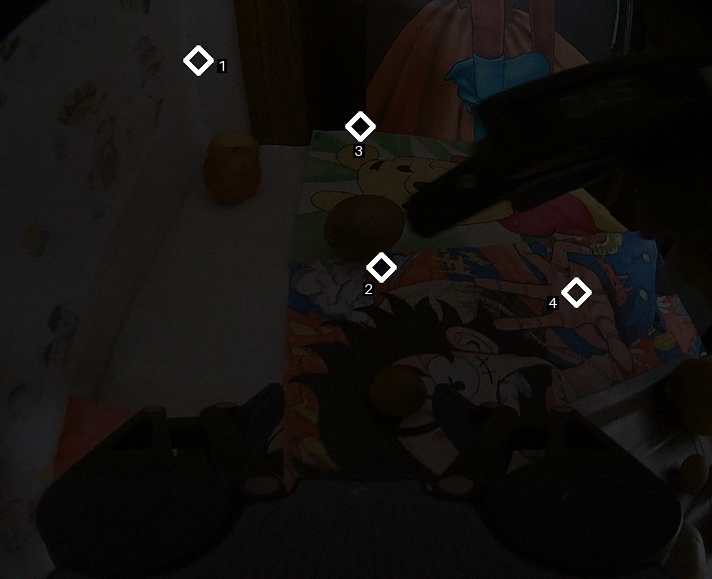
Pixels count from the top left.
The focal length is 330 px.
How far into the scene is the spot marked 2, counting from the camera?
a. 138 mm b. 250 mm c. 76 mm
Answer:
b
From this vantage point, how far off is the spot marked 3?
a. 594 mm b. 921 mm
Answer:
a
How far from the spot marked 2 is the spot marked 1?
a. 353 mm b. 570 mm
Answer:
a
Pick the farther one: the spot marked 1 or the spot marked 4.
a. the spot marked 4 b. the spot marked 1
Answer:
b
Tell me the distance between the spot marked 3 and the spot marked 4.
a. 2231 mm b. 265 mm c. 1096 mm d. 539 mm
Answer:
d
